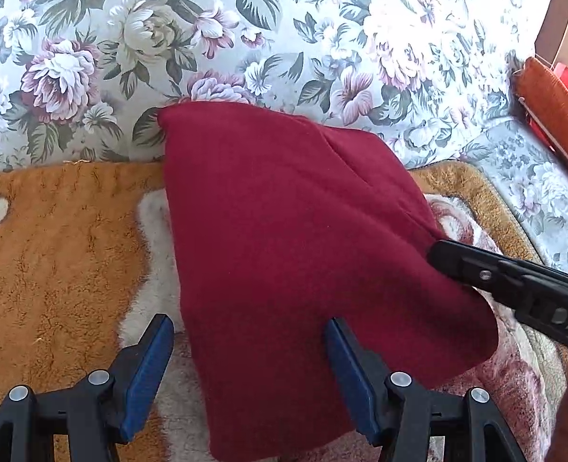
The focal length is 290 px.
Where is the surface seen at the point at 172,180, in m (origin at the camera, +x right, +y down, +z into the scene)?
(-0.069, -0.033, 0.174)

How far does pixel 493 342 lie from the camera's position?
0.120 metres

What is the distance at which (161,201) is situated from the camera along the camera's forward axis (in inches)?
8.43

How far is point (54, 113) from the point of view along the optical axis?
0.184m

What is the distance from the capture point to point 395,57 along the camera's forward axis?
28.0cm

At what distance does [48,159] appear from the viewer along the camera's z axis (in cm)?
20.4

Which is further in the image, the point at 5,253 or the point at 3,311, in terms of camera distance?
the point at 5,253

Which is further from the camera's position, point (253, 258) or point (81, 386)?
point (253, 258)

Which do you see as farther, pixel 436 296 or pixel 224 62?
pixel 224 62

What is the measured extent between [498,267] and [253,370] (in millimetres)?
133

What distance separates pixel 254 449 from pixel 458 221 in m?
0.296

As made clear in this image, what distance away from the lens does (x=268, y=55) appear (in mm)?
236

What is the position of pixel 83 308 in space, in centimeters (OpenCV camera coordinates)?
(-11.2, 4.2, 13.3)

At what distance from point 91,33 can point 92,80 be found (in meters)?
0.044

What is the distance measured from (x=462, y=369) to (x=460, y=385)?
6.0 cm

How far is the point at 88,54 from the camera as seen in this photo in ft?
0.567

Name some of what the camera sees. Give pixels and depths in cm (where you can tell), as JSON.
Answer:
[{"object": "dark red folded garment", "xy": [290, 254], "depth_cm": 13.9}, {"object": "orange cushion", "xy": [555, 112]}, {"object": "floral bedspread", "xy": [109, 36], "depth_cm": 17.4}]

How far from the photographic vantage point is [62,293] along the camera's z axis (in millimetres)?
135
